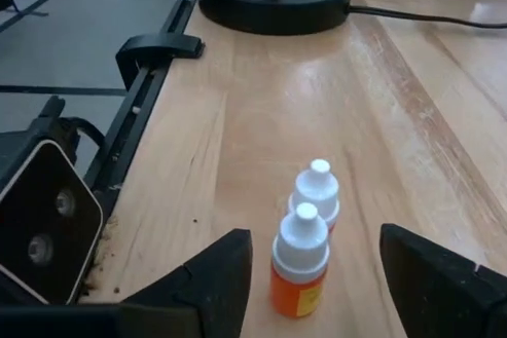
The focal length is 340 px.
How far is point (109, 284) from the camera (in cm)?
12.3
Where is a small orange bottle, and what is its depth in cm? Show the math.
Pixel: (300, 248)
Edges: (273, 258), (327, 262)
Size in the image = √((327 - 273)² + (262 - 258)²) = 54 px
Physical size ≈ 1.6 cm
Depth = focal length × physical size / size in the image = 340 × 1.6 / 54 = 10.1 cm
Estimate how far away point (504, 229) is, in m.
0.15
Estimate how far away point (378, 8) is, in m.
0.34
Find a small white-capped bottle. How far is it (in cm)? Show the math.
Pixel: (317, 183)
Edges: (295, 186), (338, 201)
Size in the image = √((338 - 295)² + (201 - 186)²) = 46 px
Physical size ≈ 1.5 cm
Depth = focal length × physical size / size in the image = 340 × 1.5 / 46 = 11.1 cm
